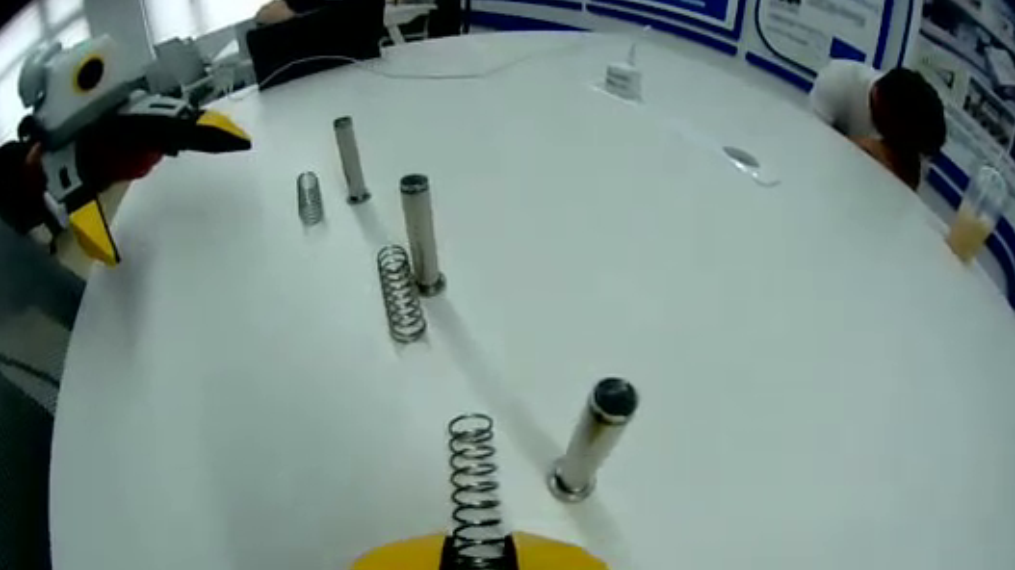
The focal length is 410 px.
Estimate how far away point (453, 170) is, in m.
0.266
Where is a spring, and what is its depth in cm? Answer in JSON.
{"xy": [470, 432], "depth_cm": 14.4}
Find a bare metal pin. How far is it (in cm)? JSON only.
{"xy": [609, 409], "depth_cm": 8.6}
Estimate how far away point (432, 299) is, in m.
0.188
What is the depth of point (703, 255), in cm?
20.9
